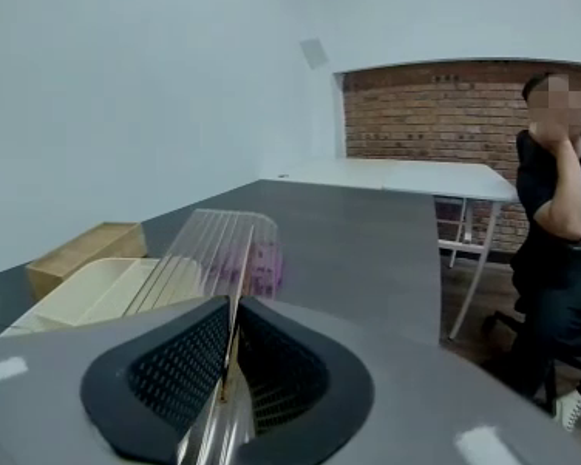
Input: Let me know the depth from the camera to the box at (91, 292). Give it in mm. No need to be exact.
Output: 202 mm
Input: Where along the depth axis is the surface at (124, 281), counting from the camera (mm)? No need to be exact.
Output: 186 mm
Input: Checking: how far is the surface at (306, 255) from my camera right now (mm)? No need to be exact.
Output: 501 mm
